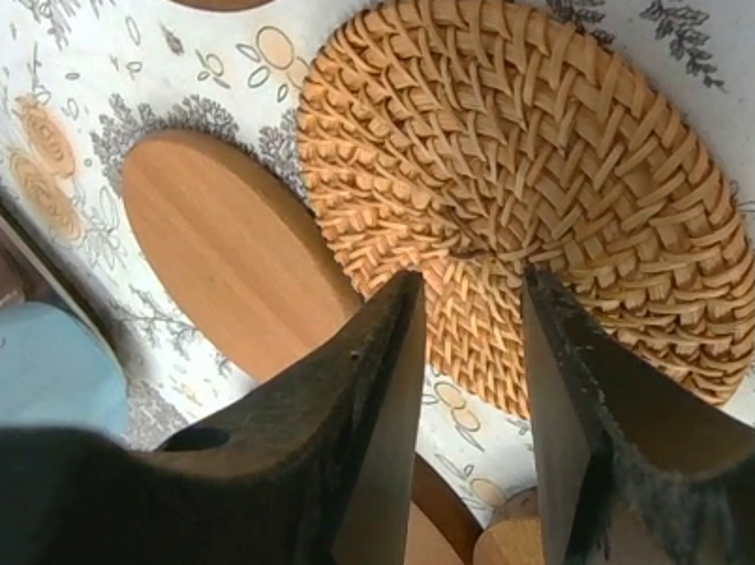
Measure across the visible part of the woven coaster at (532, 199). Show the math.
True size ≈ 9.7 cm
Opposite edges: (341, 24), (722, 405)
Apparent size = sqrt((722 - 341)^2 + (405 - 24)^2) = 539 px
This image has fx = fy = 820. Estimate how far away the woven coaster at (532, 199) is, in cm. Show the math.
Distance = focal length * true size / apparent size = 820 * 9.7 / 539 = 14.8 cm
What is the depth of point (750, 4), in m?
0.11
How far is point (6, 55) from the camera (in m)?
0.25
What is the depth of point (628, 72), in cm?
12.1
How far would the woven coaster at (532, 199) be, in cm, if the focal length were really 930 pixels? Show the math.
Distance = focal length * true size / apparent size = 930 * 9.7 / 539 = 16.7 cm
